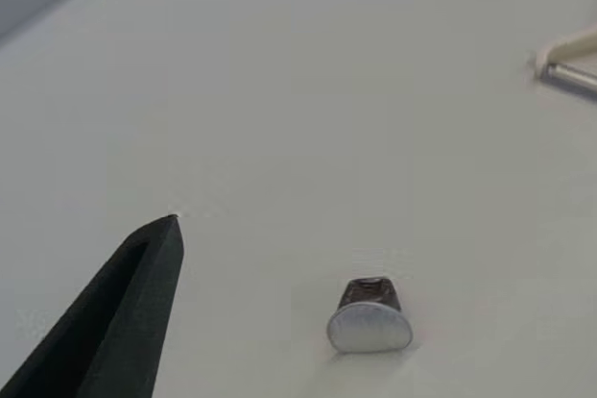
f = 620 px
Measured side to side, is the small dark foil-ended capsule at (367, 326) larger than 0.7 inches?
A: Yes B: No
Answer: A: Yes
